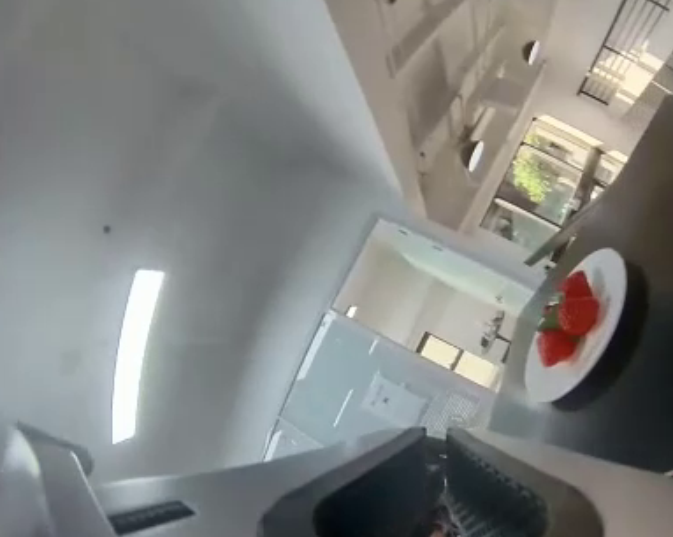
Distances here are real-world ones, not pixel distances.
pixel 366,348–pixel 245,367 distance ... 119 centimeters
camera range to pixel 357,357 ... 211 centimeters
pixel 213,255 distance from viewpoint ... 265 centimeters
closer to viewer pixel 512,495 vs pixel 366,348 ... Pixel 512,495
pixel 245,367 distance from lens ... 246 centimeters
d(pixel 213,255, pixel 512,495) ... 289 centimeters
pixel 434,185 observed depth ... 424 centimeters
